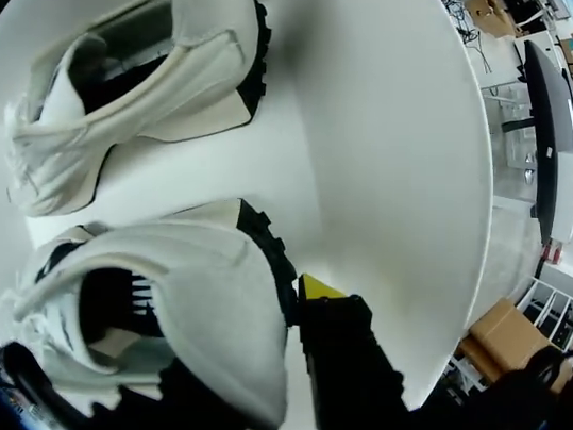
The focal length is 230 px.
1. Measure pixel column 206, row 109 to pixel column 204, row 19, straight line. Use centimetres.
Roughly 7.9 cm
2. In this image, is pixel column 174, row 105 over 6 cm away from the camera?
Yes
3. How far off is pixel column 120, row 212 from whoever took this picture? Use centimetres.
Roughly 15.6 cm
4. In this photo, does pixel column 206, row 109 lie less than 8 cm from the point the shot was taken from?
No
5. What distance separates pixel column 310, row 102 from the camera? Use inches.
Roughly 5.4 in
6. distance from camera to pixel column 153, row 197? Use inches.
Roughly 6.2 in
